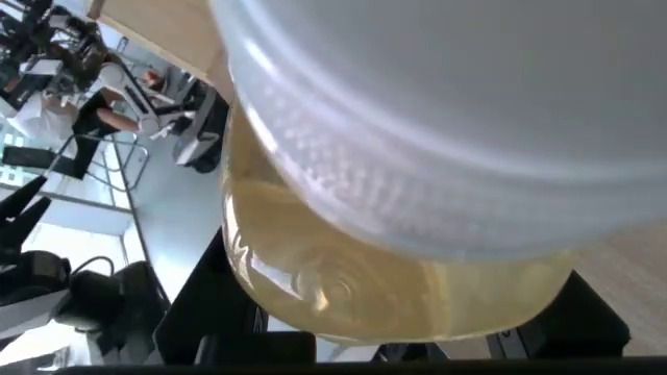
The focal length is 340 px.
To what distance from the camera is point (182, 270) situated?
1963mm

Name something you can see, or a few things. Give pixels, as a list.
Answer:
- bottle (417, 155)

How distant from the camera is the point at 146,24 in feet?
2.38

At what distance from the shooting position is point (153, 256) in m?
2.25

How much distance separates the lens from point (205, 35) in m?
0.80

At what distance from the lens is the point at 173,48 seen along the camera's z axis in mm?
778

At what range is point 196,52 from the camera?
806mm

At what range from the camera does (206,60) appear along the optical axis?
0.83m
